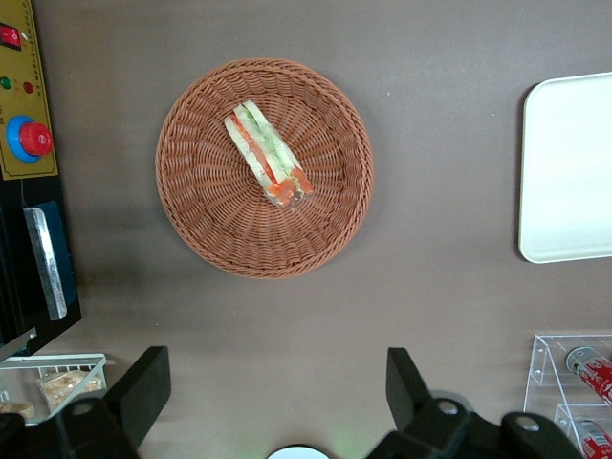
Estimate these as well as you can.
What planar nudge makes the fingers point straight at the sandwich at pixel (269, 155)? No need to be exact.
32 mm to the left and 98 mm up
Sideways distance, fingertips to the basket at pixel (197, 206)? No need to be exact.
149 mm to the left
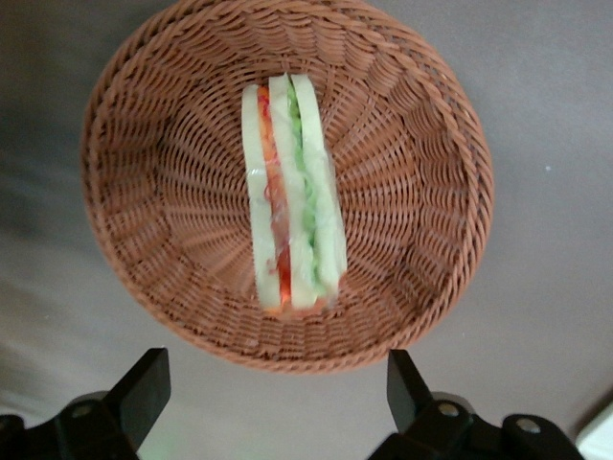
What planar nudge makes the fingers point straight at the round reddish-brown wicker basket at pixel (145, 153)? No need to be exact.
116 mm to the left and 94 mm up
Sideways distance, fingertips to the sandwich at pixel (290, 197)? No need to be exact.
2 mm to the right
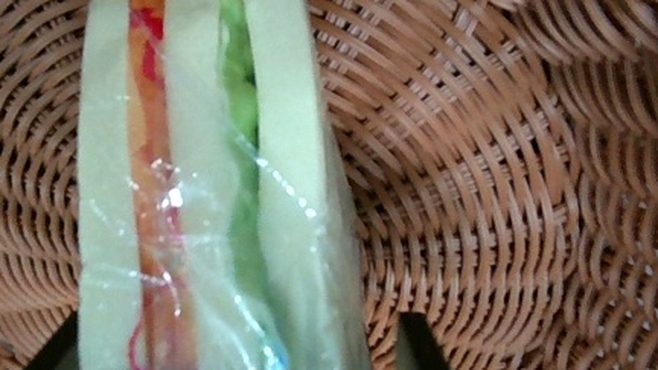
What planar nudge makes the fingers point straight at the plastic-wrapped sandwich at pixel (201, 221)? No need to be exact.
6 mm to the left and 45 mm up
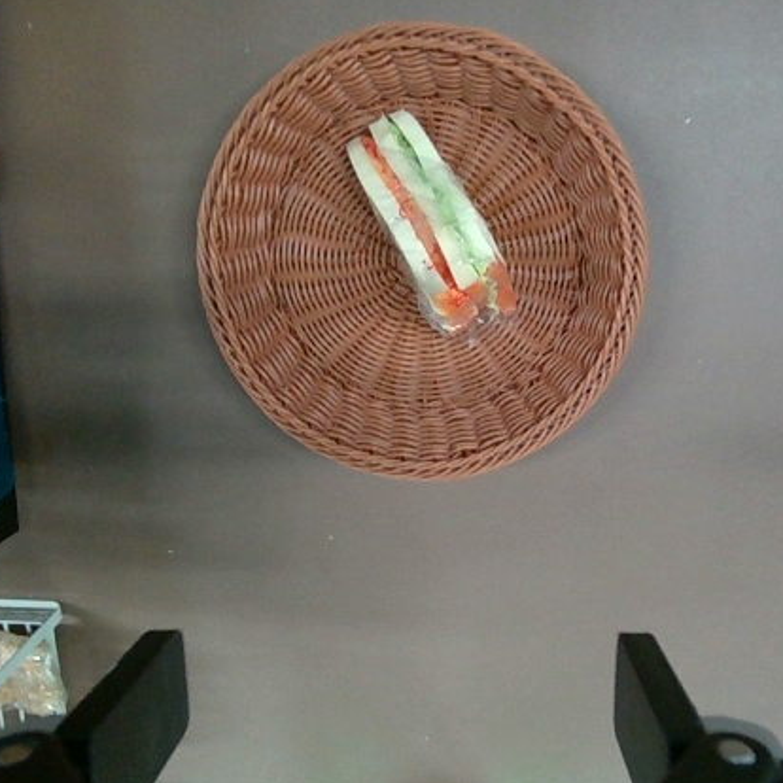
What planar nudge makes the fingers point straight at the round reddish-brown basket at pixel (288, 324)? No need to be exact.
111 mm to the left and 51 mm up
